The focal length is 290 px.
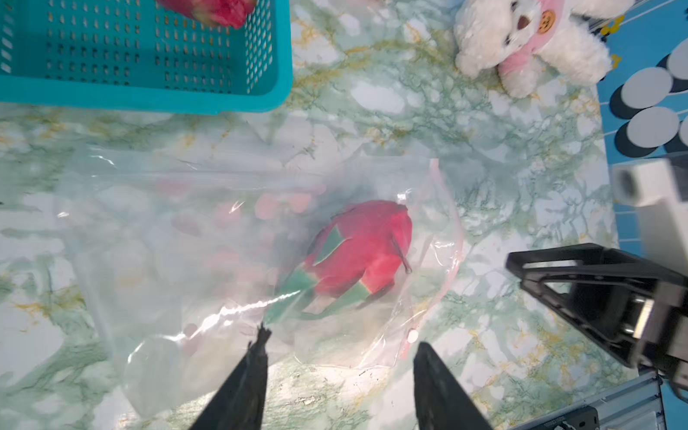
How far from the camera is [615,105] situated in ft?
2.176

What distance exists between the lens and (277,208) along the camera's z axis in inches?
13.69

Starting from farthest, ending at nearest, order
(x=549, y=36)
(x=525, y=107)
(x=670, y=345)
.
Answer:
(x=525, y=107) → (x=549, y=36) → (x=670, y=345)

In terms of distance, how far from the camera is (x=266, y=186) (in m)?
0.344

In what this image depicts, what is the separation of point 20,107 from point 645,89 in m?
1.016

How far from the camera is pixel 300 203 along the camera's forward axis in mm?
360

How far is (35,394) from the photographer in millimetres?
253

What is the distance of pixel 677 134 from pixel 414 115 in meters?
0.567

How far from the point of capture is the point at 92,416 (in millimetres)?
269

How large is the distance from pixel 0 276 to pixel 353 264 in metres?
0.309

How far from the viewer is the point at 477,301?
1.517 feet

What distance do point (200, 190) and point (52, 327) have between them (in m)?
0.166

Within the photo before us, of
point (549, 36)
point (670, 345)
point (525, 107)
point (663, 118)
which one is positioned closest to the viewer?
point (670, 345)

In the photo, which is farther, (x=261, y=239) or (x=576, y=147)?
(x=576, y=147)

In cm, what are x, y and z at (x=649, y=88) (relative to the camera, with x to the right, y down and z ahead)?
(63.8, -24.8, 61.0)

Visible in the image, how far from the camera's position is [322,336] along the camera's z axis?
14.20 inches

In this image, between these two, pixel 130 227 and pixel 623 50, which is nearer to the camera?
pixel 130 227

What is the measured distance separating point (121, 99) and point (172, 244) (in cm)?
14.4

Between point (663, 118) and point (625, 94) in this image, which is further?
point (625, 94)

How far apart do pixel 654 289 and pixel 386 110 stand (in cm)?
32.1

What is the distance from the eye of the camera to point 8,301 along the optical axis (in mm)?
248

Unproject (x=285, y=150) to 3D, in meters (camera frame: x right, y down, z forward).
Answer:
(-0.073, -0.077, 0.356)

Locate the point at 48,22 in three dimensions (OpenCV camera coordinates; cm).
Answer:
(-29.4, -17.9, 26.7)
